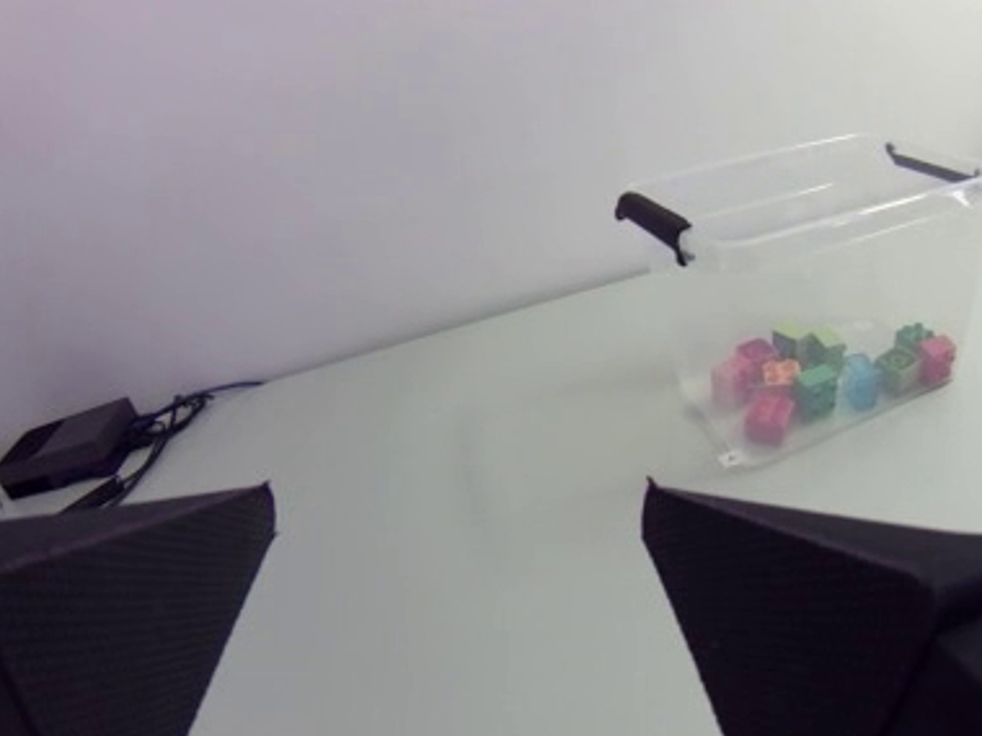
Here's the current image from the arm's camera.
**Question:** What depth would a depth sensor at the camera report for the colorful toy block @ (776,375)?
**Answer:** 34.4 cm.

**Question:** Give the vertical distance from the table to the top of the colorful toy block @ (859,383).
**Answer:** 6.0 cm.

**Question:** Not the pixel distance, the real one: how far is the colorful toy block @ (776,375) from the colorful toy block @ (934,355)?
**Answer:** 16.2 cm.

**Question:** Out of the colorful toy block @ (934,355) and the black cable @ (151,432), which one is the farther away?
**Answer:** The black cable.

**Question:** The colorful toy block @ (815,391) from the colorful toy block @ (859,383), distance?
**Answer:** 4.2 cm.

